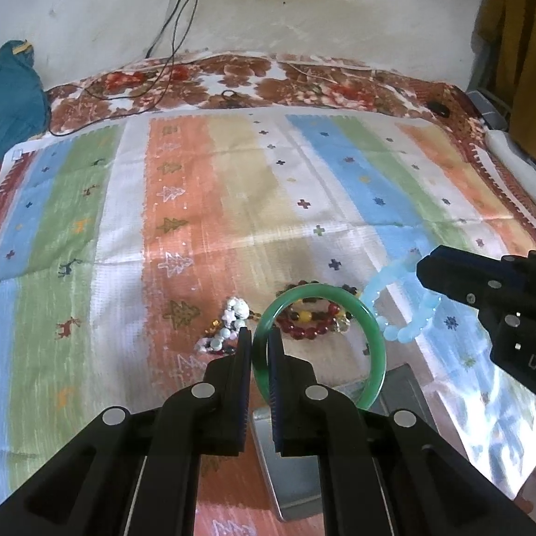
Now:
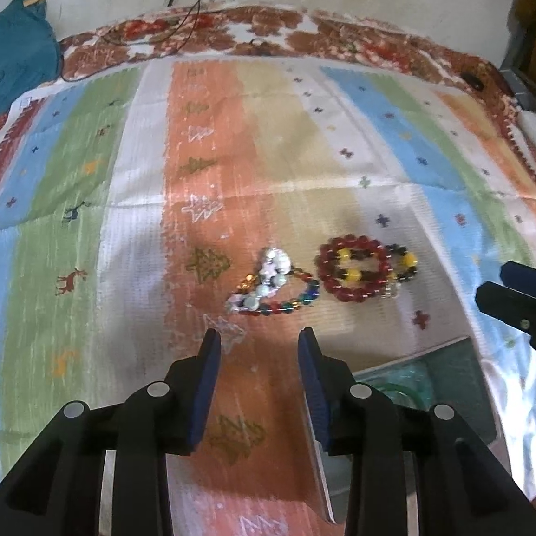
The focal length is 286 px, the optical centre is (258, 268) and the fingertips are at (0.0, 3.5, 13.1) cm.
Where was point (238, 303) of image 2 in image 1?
[205, 345]
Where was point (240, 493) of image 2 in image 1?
[212, 501]
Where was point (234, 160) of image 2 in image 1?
[203, 219]
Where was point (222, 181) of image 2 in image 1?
[192, 239]
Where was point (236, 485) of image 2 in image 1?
[208, 493]
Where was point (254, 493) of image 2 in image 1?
[224, 500]
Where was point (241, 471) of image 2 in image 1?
[212, 482]
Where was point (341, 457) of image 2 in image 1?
[303, 461]
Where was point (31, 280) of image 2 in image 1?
[32, 327]
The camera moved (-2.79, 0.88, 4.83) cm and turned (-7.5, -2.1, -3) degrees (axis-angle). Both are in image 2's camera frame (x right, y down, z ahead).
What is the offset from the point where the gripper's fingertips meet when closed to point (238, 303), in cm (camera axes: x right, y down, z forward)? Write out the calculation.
In image 1: (205, 345)
Lens distortion: too large to triangulate
Depth ~ 23.2 cm
Right of the camera = (x - centre x) * depth / focal length = (238 - 258) * 23.2 / 286 = -1.6 cm
Down from the camera = (y - centre y) * depth / focal length = (303 - 268) * 23.2 / 286 = 2.8 cm
Offset = (right, down, depth) - fingertips = (-1.6, 2.8, 23.2) - (0.0, 3.5, 13.1) = (-1.6, -0.7, 10.1) cm
Between the fingers? no
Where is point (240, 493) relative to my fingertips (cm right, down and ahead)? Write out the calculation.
In image 1: (212, 501)
Lens distortion: too large to triangulate
Depth ~ 15.6 cm
Right of the camera ~ -1.3 cm
Down from the camera ~ 16.0 cm
Offset = (right, down, depth) - fingertips = (-1.3, 16.0, 15.6) - (0.0, 3.5, 13.1) = (-1.3, 12.5, 2.5) cm
Between the fingers? no
